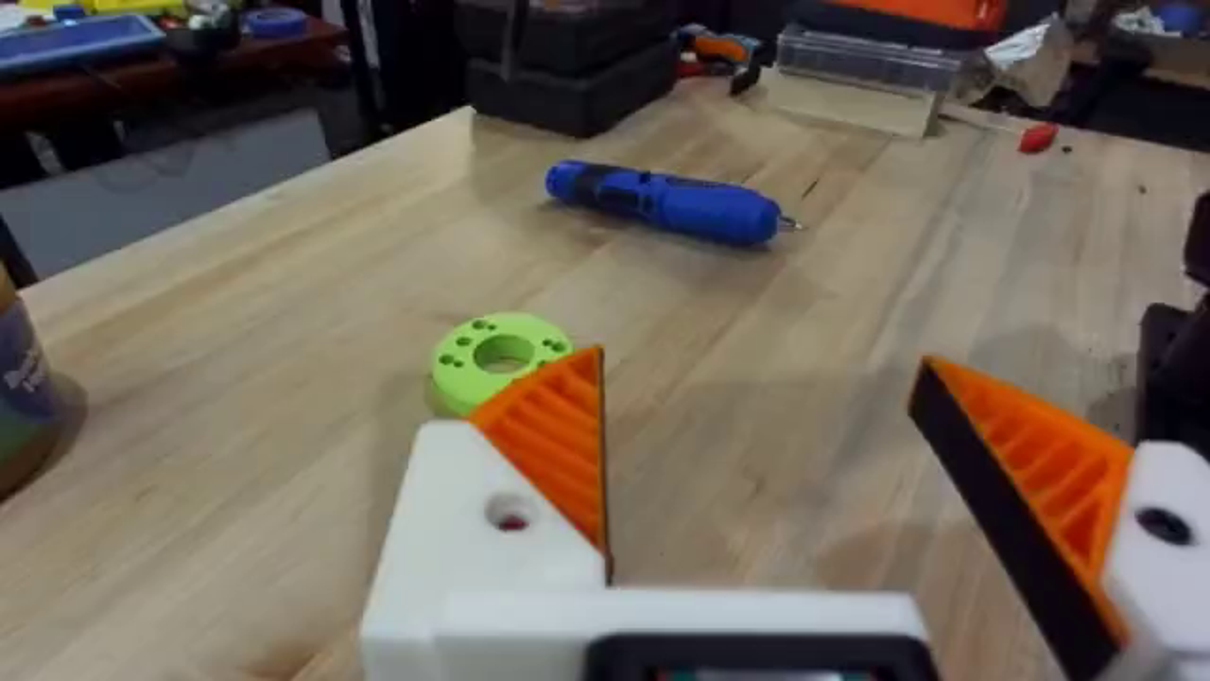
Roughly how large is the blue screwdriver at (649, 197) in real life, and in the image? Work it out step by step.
Real size: about 22.6 cm
Edges: (546, 177), (800, 228)
Apparent size = sqrt((800 - 546)^2 + (228 - 177)^2) = 259 px
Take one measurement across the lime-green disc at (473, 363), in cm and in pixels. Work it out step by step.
Real size: about 8.4 cm
Edges: (433, 387), (544, 321)
Apparent size = sqrt((544 - 433)^2 + (387 - 321)^2) = 129 px
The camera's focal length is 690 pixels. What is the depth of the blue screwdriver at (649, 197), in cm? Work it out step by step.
Distance = focal length * real size / apparent size = 690 * 22.6 / 259 = 60.2 cm
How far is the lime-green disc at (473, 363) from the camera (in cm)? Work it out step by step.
Distance = focal length * real size / apparent size = 690 * 8.4 / 129 = 44.9 cm
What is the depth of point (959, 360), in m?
0.460
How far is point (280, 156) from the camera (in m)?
1.498
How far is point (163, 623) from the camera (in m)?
0.305
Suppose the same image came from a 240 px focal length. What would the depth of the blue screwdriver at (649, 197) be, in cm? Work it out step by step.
Distance = focal length * real size / apparent size = 240 * 22.6 / 259 = 20.9 cm
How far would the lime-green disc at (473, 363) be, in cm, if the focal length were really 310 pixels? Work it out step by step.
Distance = focal length * real size / apparent size = 310 * 8.4 / 129 = 20.2 cm
